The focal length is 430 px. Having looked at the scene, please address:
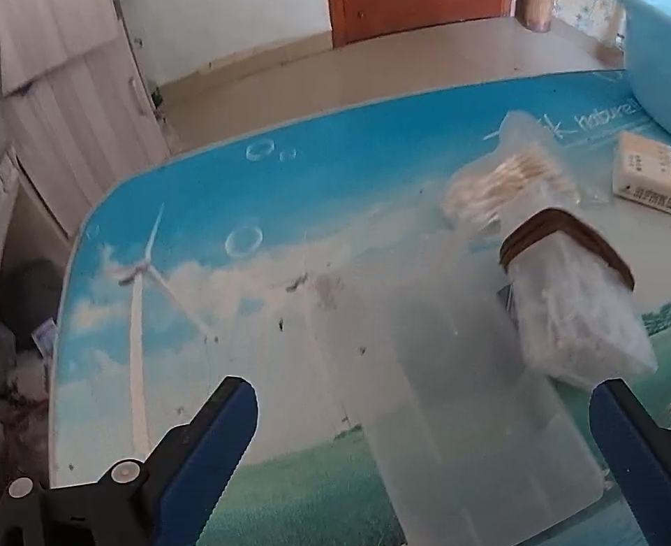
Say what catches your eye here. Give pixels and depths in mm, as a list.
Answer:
- frosted plastic box [461, 423]: 145 mm

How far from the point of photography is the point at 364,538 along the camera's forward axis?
126 mm

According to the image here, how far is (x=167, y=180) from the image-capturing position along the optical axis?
271 millimetres

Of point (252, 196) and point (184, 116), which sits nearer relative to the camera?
point (252, 196)

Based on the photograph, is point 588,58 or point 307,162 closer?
point 307,162

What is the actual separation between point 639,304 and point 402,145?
16.4 cm

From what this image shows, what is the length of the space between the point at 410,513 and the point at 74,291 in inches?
8.50

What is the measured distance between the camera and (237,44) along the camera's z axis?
1.401 m

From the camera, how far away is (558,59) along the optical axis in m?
1.371

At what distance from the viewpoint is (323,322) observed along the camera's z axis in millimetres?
183

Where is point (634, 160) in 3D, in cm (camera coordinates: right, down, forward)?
(15.9, -6.2, 18.5)

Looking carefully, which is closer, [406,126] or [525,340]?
[525,340]

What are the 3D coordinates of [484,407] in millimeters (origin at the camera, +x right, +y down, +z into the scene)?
(54, 50, 147)

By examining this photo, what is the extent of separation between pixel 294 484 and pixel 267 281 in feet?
0.311

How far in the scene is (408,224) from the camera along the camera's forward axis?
0.211 m

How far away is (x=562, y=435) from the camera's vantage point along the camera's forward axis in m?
0.133

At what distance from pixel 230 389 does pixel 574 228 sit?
11.9 centimetres

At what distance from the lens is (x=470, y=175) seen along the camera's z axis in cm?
19.0
